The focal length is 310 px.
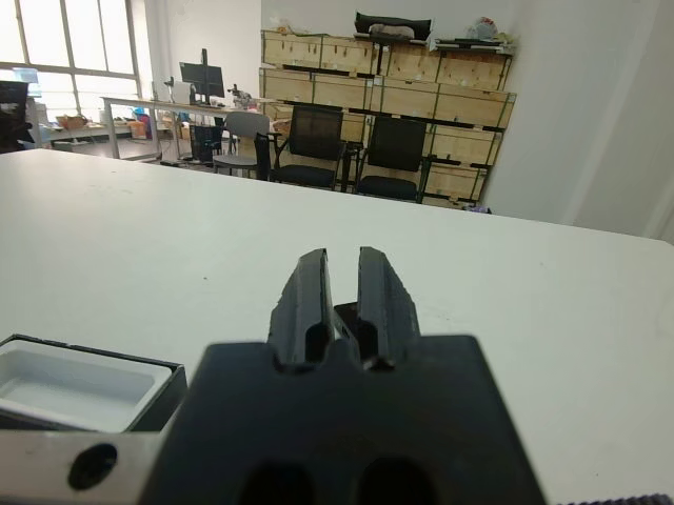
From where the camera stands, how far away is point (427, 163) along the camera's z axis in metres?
2.520

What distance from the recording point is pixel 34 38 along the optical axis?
291.0 cm

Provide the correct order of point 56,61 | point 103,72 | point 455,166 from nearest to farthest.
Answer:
point 455,166 < point 56,61 < point 103,72

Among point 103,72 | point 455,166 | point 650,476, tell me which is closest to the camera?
point 650,476

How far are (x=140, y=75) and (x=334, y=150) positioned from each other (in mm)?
3296

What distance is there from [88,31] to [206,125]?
74.37 inches

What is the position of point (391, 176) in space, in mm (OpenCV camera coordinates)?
(370, -806, 2685)

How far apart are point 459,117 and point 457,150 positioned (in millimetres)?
253

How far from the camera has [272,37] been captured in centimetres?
274.7

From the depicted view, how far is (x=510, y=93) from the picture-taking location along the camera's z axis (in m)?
2.413

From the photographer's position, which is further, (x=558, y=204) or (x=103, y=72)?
(x=103, y=72)

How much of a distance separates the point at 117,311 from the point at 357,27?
3.025 m

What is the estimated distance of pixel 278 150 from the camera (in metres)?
2.480

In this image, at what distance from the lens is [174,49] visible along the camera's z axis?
372.8 cm

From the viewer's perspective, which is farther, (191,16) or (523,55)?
(191,16)

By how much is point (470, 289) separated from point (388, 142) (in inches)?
95.79

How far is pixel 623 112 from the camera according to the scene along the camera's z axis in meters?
1.867

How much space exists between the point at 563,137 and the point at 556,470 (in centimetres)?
262.4

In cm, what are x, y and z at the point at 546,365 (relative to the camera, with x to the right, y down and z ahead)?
(15.5, 7.5, 24.5)

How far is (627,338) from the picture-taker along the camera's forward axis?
295mm

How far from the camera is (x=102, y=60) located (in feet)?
11.878

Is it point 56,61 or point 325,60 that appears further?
point 56,61

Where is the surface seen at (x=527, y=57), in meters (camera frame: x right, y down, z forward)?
(1.426, -1.697, 2.461)
